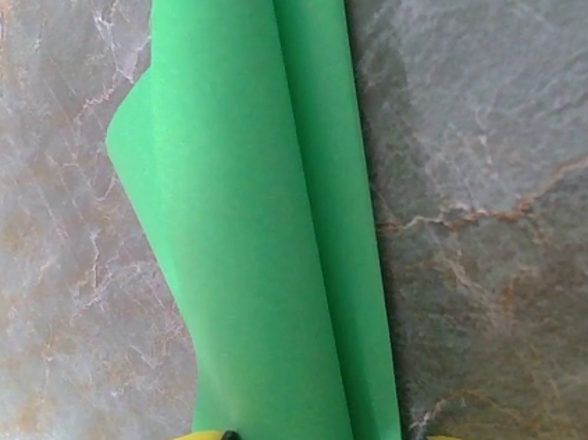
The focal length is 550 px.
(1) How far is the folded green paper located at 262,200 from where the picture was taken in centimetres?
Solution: I'd say 8.1 centimeters.
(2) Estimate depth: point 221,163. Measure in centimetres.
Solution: 8.1 centimeters from the camera.
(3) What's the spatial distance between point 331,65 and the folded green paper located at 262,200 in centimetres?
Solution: About 2.2 centimeters, straight-line.
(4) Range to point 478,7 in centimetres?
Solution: It's 6.3 centimeters away.
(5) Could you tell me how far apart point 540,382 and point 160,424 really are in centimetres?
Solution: About 13.0 centimeters.
